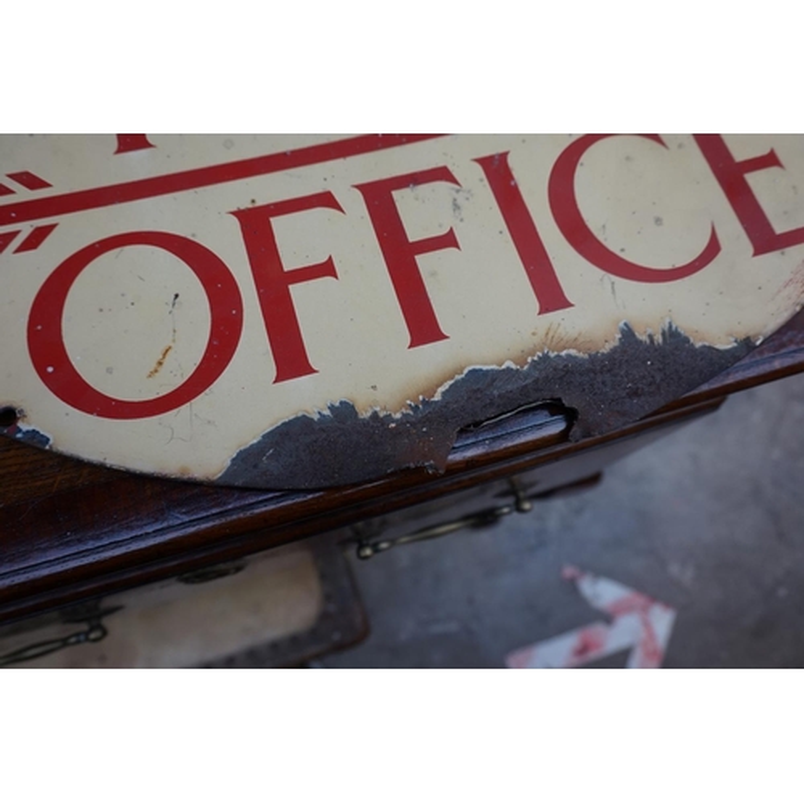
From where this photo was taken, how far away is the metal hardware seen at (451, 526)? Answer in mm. 633
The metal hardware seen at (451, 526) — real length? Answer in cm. 10.5
